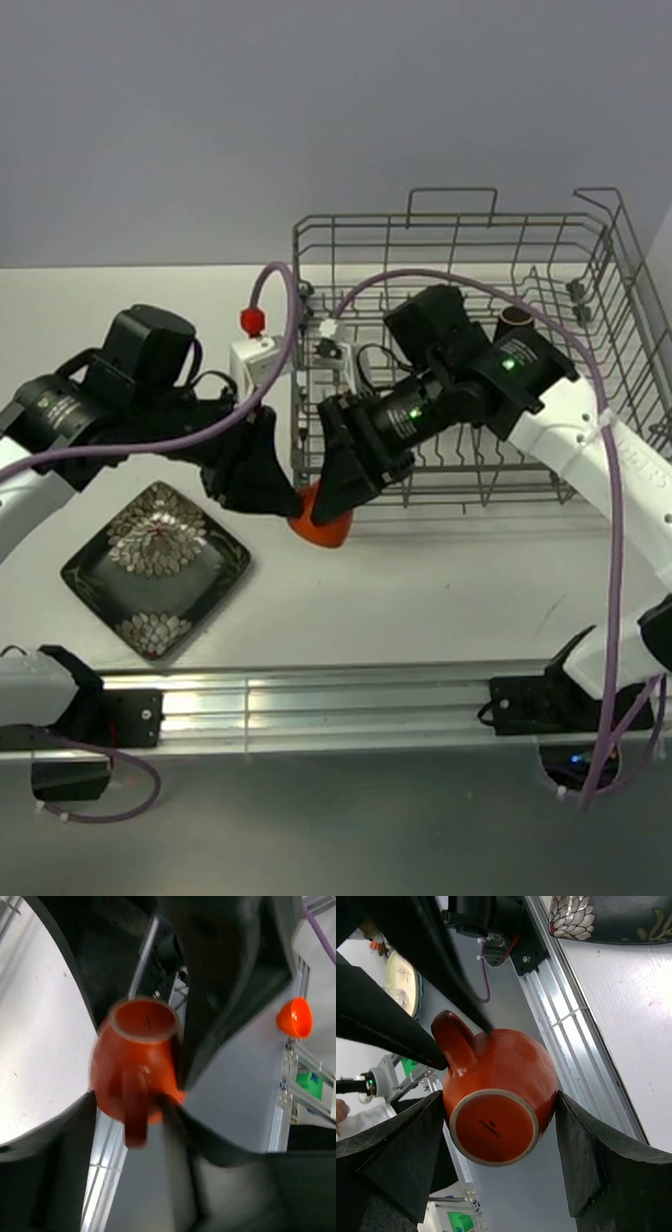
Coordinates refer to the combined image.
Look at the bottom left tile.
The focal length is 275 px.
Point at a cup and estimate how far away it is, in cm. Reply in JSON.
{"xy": [133, 1064], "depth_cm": 13.7}
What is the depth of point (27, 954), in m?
0.406
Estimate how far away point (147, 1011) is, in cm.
15.1
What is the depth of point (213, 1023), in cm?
10.0
